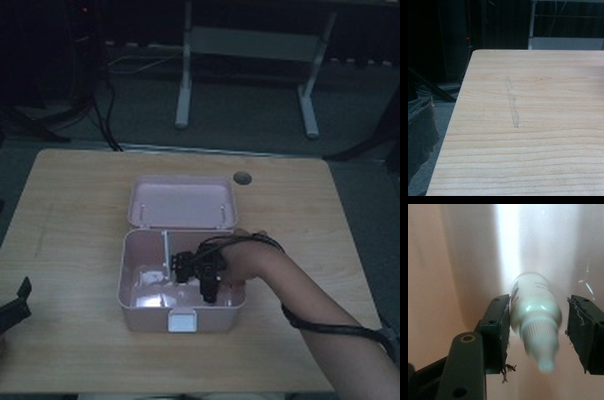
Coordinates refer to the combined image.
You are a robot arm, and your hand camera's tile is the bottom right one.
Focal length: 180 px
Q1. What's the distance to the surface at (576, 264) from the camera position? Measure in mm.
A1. Approximately 133mm.

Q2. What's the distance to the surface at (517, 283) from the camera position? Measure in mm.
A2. Approximately 124mm.

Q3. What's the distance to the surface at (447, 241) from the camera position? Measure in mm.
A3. Approximately 133mm.

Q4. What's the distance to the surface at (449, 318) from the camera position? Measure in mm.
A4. Approximately 164mm.

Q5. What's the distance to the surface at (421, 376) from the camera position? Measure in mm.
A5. Approximately 65mm.

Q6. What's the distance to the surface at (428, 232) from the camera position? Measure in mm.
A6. Approximately 132mm.

